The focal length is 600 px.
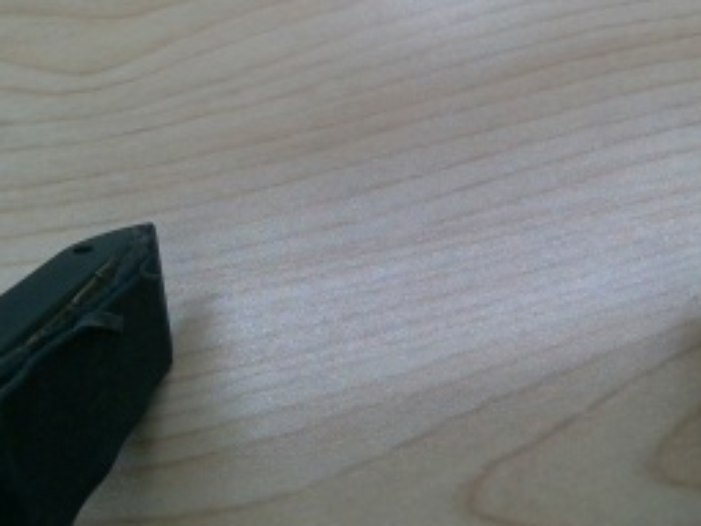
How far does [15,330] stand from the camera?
6.4cm

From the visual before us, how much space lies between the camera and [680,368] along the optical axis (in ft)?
0.300

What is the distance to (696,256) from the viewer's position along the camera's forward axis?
0.098 metres

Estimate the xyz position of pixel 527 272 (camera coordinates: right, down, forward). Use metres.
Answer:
(0.030, 0.002, 0.100)

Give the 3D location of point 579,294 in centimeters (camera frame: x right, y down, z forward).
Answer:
(3.9, 0.5, 9.8)

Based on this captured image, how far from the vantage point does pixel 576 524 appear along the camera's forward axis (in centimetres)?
8.5

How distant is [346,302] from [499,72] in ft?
0.184

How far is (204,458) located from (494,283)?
0.054m

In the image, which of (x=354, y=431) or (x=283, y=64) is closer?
(x=354, y=431)

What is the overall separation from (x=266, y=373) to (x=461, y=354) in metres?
0.031

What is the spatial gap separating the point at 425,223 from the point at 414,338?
0.069ft

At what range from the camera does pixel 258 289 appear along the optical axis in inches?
4.05

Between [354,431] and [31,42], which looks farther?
[31,42]

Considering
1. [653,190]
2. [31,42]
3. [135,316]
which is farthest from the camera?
[31,42]

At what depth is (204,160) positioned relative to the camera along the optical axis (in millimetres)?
113

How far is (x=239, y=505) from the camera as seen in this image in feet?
0.296

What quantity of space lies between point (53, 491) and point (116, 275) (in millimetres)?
25

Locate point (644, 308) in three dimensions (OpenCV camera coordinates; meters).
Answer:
(0.049, 0.008, 0.096)

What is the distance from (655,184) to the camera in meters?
0.104

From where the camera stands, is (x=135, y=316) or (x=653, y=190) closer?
(x=135, y=316)

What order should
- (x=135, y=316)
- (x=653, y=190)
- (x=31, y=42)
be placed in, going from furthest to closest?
(x=31, y=42) → (x=653, y=190) → (x=135, y=316)

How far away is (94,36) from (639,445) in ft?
0.423

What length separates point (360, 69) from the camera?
119 millimetres
